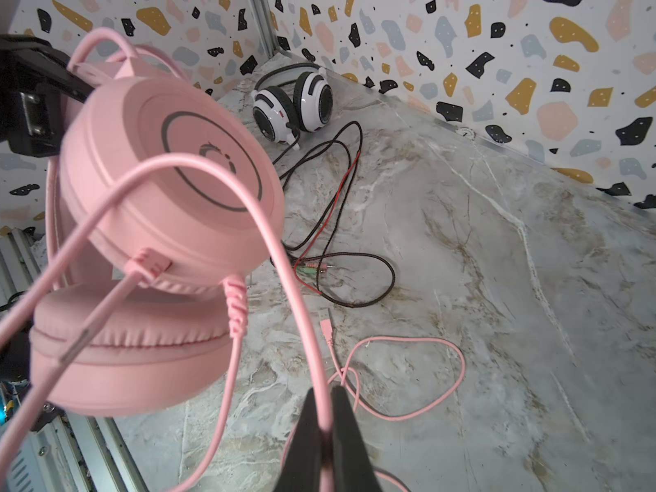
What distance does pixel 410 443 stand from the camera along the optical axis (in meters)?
0.33

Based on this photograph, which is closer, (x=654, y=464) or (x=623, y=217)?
(x=654, y=464)

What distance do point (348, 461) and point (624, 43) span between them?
0.53 m

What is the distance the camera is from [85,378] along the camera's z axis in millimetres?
121

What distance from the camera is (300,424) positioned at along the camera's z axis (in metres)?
0.08

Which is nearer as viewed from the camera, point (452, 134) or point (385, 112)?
point (452, 134)

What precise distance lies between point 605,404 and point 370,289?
29.3 centimetres

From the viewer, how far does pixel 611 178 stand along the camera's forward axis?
438 millimetres

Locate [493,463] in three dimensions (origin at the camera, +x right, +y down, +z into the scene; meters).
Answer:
(0.184, 0.225, 0.309)

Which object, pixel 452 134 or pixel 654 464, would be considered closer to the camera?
pixel 654 464

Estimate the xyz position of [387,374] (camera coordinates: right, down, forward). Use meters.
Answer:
(0.077, 0.157, 0.362)

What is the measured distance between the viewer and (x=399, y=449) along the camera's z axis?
0.33 metres

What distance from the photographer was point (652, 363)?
0.33 meters

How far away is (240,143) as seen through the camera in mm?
158

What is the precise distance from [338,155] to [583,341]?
454mm

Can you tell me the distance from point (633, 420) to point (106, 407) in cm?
49.0

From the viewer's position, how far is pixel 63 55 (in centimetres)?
20.9
